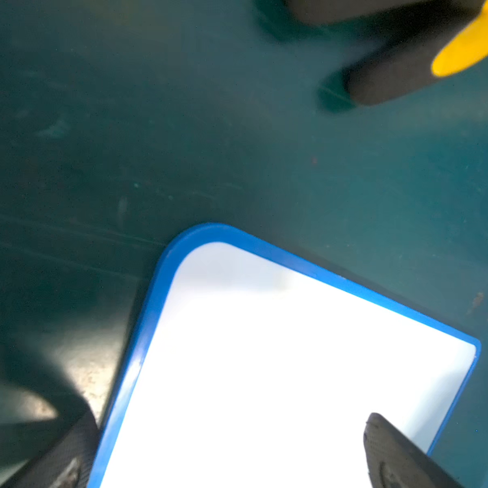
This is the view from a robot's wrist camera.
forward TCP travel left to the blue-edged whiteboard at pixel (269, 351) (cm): 3.0
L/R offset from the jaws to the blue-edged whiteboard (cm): right by 1.8
